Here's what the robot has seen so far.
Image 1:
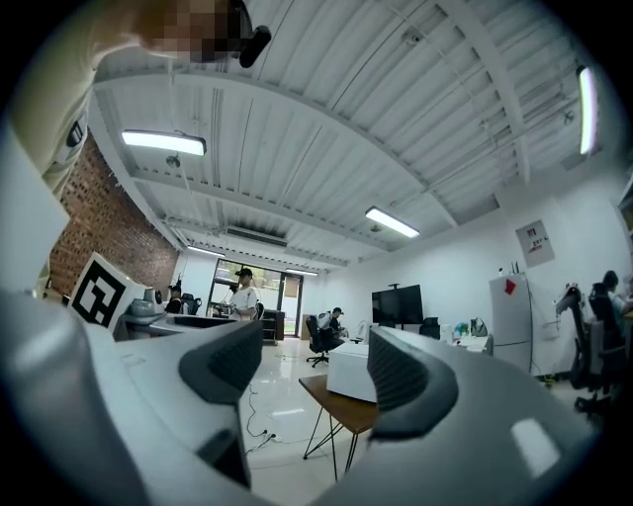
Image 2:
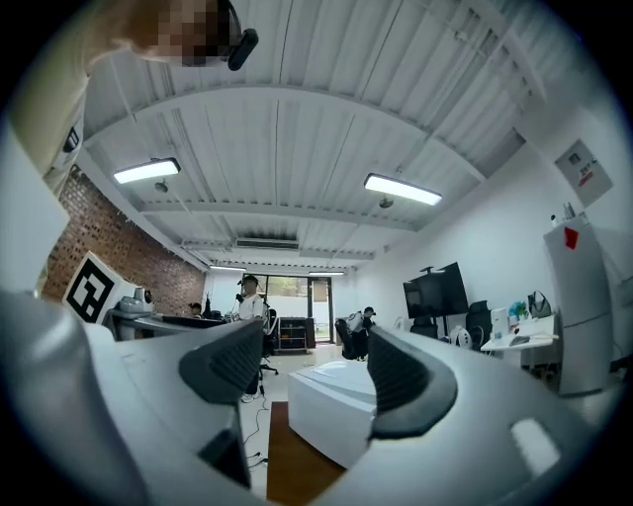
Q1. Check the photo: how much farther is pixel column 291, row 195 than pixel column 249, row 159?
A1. The distance from the camera to pixel column 291, row 195 minus the distance to pixel column 249, row 159 comes out to 692 millimeters.

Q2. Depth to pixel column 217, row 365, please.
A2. The range from the camera to pixel column 217, row 365 is 47 millimeters.

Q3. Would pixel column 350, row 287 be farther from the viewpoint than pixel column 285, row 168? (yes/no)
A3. Yes.

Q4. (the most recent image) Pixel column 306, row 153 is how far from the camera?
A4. The camera sees pixel column 306, row 153 at a depth of 1897 millimeters.

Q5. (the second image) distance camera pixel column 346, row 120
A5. Measured from the camera, pixel column 346, row 120 is 1463 millimeters away.

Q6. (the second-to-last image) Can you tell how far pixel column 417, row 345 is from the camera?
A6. The distance from the camera to pixel column 417, row 345 comes out to 53 millimeters.

